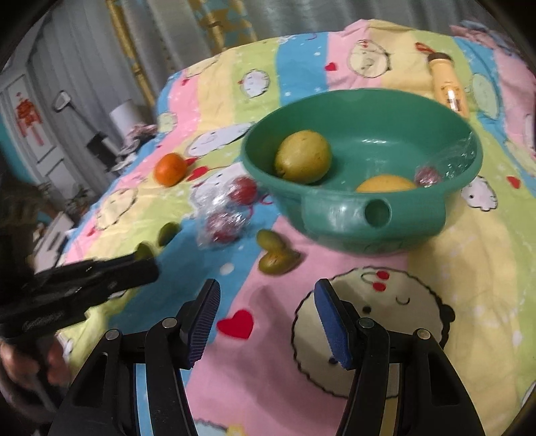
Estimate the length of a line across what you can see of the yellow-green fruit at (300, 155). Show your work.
Physical span: about 5.6 cm
Edges: (277, 150), (331, 163)
Span in the image = sqrt((331 - 277)^2 + (163 - 150)^2) = 56 px
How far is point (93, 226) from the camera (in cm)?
35.7
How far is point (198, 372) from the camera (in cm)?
11.4
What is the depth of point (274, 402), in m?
0.090
